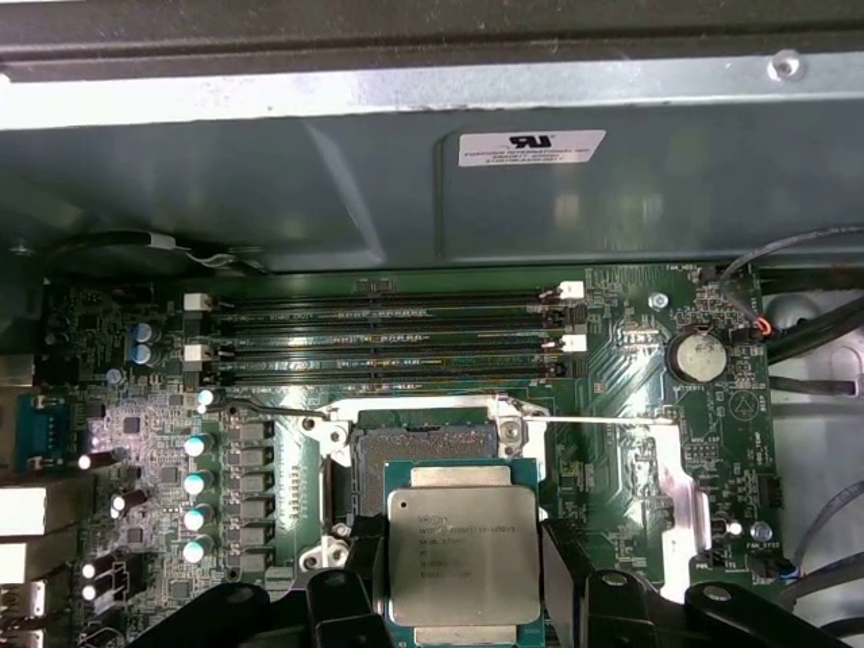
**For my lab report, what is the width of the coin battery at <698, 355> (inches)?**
0.9 inches

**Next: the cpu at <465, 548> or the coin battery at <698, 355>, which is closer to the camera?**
The cpu

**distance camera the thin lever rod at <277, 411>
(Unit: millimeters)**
218 millimeters

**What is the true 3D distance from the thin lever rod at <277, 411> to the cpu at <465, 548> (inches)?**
4.2 inches

